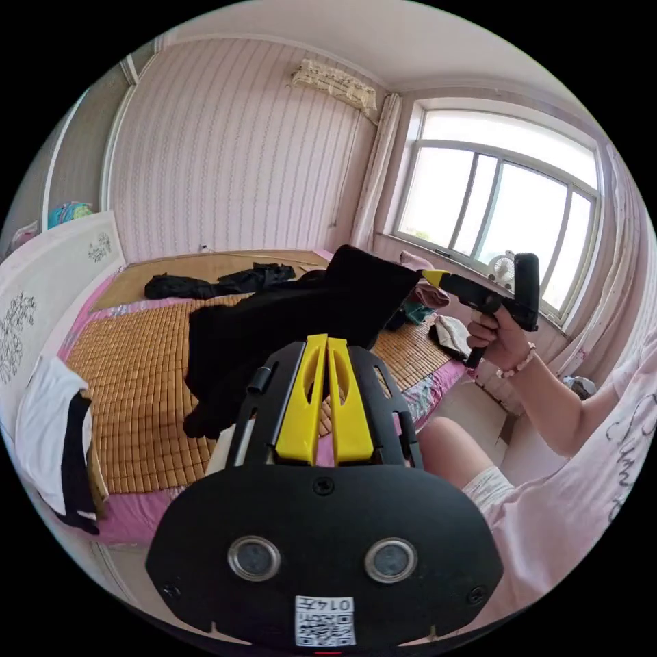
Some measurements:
1. Which of the point at x=418, y=213 or the point at x=379, y=425 is the shorter distance from the camera? Format: JSON
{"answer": "point at x=379, y=425"}
2. Quick one: depth of the point at x=253, y=233, in cm? Format: JSON
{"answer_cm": 195.9}
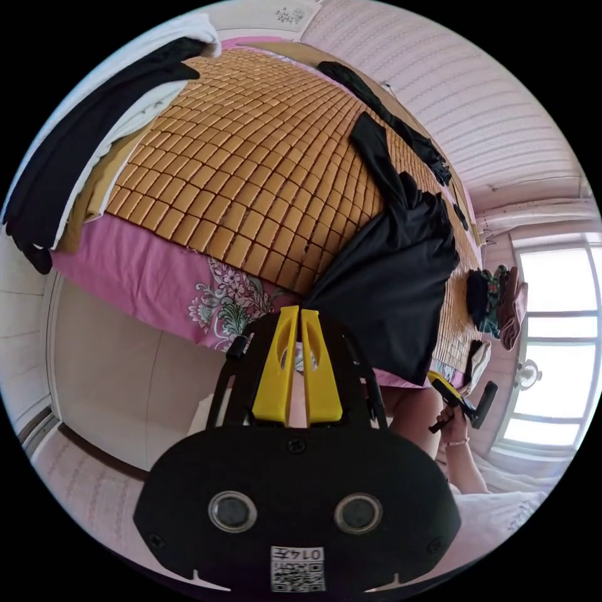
3. Which of the point at x=323, y=432 or the point at x=212, y=205 is the shorter distance from the camera? Format: JSON
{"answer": "point at x=323, y=432"}
4. Quick one: depth of the point at x=296, y=191, in cm? Format: JSON
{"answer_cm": 27.2}
